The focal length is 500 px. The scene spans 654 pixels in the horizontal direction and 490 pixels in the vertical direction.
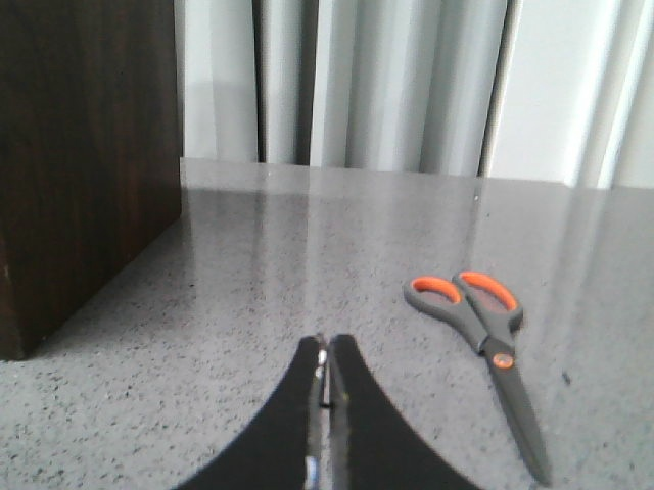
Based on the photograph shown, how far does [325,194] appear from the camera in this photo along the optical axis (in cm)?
61.1

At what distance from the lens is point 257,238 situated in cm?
46.0

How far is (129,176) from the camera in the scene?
1.219 ft

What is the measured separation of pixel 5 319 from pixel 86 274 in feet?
0.225

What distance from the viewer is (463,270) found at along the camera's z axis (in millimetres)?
423

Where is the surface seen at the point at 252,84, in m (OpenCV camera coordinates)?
(-0.112, -0.217, 0.724)

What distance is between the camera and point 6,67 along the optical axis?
23.2 centimetres

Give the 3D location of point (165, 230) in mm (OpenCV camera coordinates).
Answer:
(-152, -4, 460)

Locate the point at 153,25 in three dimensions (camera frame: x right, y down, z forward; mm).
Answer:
(-137, -162, 391)

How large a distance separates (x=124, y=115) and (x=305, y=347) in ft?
0.993

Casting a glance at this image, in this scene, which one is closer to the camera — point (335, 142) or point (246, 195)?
point (246, 195)

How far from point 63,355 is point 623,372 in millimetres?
321

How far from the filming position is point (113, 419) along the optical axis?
237mm

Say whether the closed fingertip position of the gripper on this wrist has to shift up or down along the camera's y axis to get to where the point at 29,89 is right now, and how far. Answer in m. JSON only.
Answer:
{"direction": "up", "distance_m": 0.104}

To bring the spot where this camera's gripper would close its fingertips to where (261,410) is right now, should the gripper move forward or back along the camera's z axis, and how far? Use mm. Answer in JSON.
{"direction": "back", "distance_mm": 35}

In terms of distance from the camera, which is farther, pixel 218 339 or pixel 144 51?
pixel 144 51

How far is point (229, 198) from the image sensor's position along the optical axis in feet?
1.870

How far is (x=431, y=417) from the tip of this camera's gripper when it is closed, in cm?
15.6

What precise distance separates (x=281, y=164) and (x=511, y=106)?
34.0 centimetres

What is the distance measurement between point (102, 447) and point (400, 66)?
609mm

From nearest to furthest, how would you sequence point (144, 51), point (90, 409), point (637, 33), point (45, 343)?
point (90, 409)
point (45, 343)
point (144, 51)
point (637, 33)

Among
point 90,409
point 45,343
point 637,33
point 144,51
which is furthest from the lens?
point 637,33

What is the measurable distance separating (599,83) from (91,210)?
2.082 ft

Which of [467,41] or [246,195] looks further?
[467,41]

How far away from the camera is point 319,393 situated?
0.090 meters

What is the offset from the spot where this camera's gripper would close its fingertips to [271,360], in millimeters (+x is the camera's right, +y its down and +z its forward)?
(-35, 41, 169)

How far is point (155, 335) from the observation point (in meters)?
0.303
